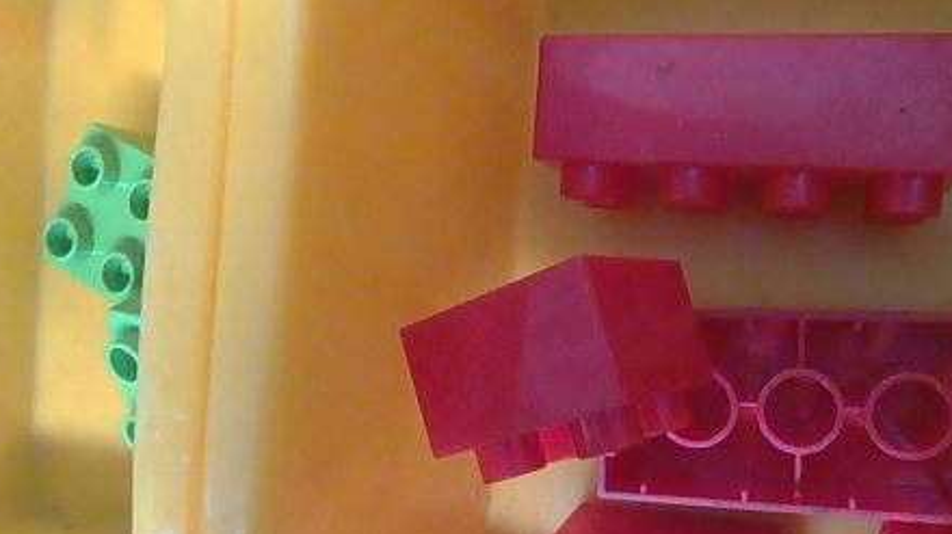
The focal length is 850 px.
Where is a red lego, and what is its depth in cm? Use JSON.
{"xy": [801, 113], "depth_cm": 11.9}
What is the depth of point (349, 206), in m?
0.105
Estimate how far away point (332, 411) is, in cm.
10.8
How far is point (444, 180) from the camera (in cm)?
12.8
